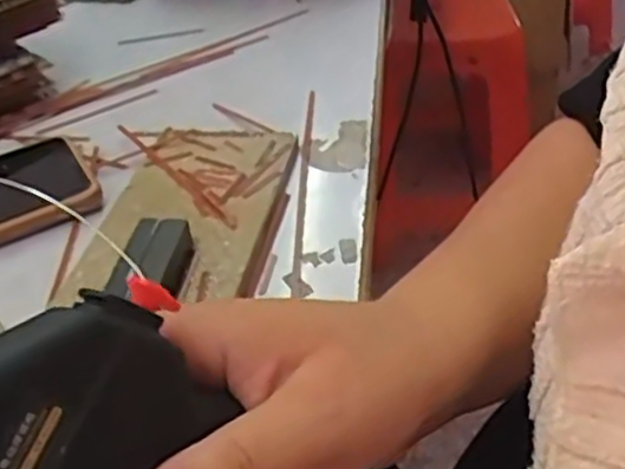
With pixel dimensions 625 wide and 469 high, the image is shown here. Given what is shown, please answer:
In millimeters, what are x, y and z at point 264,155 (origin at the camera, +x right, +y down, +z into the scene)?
(-29, -48, 480)

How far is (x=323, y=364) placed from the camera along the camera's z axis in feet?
0.76

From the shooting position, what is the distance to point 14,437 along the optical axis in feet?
0.60

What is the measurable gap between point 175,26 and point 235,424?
0.50 m

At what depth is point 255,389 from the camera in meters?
0.23

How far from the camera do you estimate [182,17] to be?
2.209 feet

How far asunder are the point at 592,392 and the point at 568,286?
0.101ft

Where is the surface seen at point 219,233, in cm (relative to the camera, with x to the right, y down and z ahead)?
(-4.9, -0.1, 42.4)

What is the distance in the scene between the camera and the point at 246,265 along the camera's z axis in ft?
1.32

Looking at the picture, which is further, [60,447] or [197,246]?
[197,246]

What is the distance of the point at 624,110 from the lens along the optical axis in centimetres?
22.1

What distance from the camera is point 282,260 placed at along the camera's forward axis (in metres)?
0.42

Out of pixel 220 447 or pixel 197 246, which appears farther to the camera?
pixel 197 246

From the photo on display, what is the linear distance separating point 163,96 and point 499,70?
917 mm

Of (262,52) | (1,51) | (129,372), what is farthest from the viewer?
(262,52)

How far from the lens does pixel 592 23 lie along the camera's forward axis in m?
2.24

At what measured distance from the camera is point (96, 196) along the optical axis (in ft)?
1.51

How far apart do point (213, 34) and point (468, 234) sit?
37.2cm

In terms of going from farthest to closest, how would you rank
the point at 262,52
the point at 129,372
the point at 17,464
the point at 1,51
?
the point at 262,52 > the point at 1,51 > the point at 129,372 > the point at 17,464

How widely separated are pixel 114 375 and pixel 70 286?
8.61 inches

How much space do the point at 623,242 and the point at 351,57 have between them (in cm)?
50.8

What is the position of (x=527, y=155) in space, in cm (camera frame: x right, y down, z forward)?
(10.4, -3.8, 38.4)
